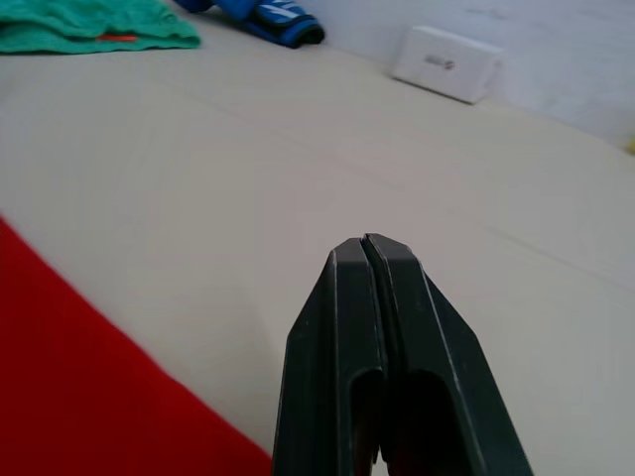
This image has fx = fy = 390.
What's the camera depth reading for point x=381, y=301, in cm? 6.7cm
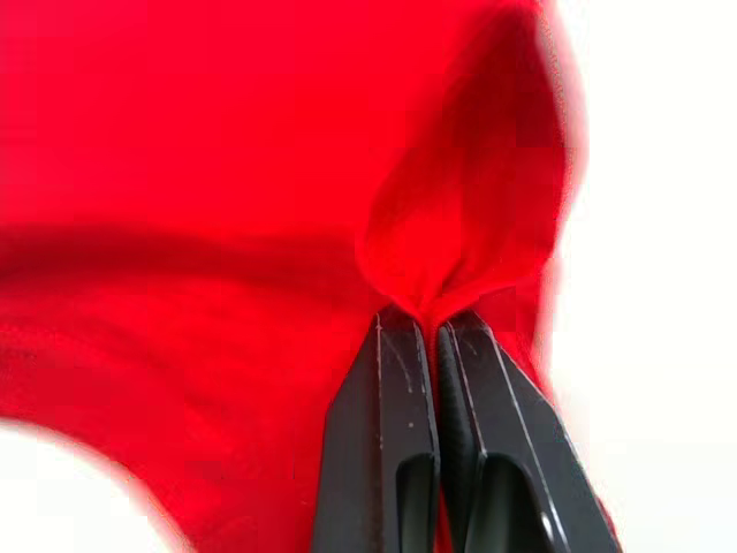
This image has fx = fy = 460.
What's the camera depth reading for point x=431, y=358, in cm? 7.8cm
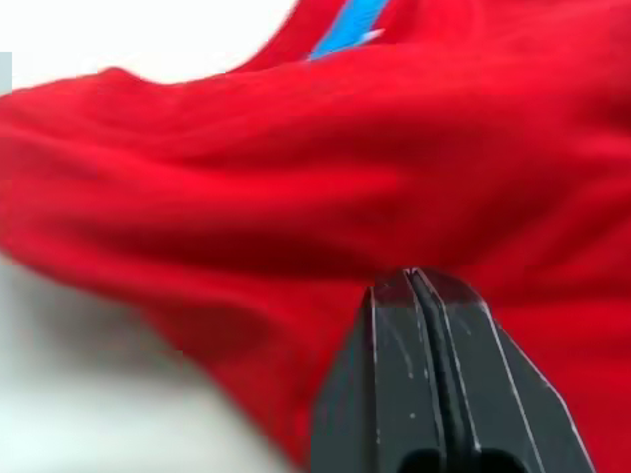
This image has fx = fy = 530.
What's the camera depth reading for point x=236, y=168, in cm? 10.5cm
